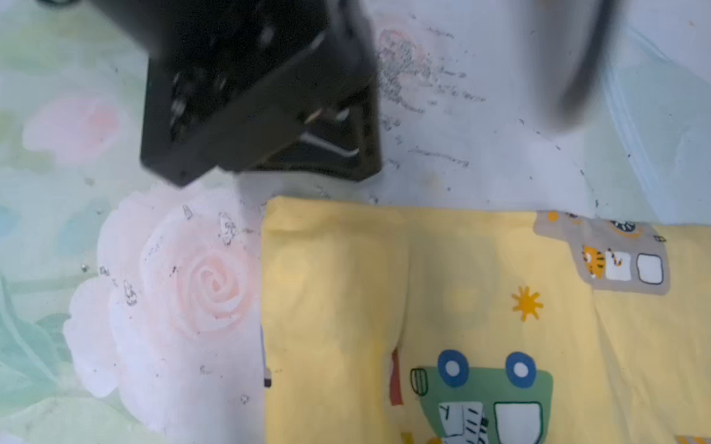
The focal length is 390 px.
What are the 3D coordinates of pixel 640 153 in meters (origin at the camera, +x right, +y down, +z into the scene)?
(0.202, -0.045, 0.330)

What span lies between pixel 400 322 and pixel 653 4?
343 mm

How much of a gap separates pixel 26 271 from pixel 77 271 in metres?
0.02

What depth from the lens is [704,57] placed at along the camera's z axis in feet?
1.27

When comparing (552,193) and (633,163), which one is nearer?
(552,193)

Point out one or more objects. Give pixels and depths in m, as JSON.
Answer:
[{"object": "pillowcase", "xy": [603, 336], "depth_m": 0.271}]

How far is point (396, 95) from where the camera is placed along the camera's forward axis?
0.857ft

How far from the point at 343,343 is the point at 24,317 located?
0.15 m

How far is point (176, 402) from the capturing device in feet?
0.56

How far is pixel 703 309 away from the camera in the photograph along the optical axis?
310 mm

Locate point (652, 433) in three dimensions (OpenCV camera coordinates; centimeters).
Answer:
(17.5, 12.0, 26.7)

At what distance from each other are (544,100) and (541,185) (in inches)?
2.43

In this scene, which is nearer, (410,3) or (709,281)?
(410,3)

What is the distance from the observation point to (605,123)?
0.33 m

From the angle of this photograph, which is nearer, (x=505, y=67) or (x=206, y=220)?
(x=206, y=220)

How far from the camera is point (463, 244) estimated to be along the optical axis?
25.1 cm

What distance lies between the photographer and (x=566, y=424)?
0.805 feet

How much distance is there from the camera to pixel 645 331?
28.6 centimetres
